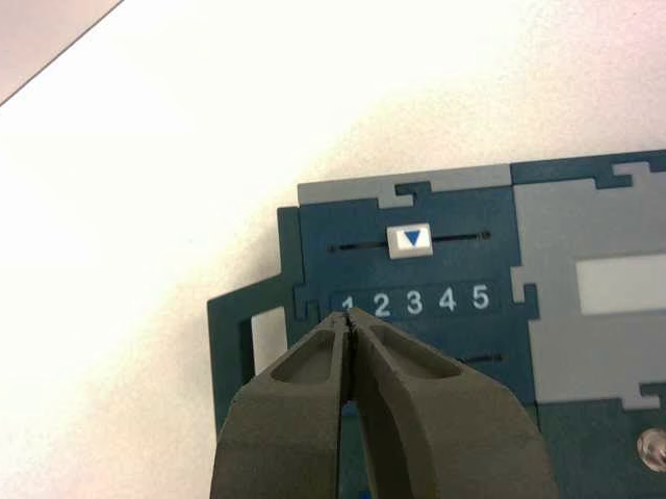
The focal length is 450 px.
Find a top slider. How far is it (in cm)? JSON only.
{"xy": [409, 239], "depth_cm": 19.3}
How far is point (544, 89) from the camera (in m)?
0.293
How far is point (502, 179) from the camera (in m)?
0.207
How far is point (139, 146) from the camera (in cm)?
31.0
